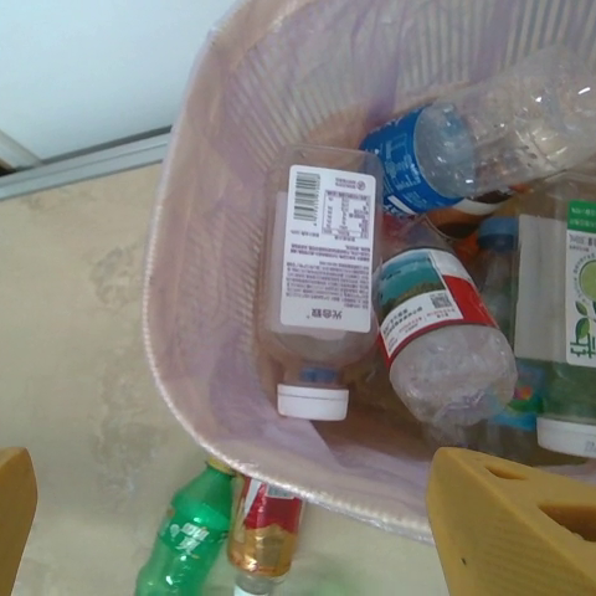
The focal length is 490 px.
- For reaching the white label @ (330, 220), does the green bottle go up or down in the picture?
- up
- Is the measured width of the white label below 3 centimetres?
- nope
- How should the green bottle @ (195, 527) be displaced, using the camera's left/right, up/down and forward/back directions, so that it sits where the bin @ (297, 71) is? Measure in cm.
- right by 7 centimetres, up by 33 centimetres, back by 15 centimetres
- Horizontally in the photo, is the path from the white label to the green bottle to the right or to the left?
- left
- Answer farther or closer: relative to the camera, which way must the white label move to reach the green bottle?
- farther
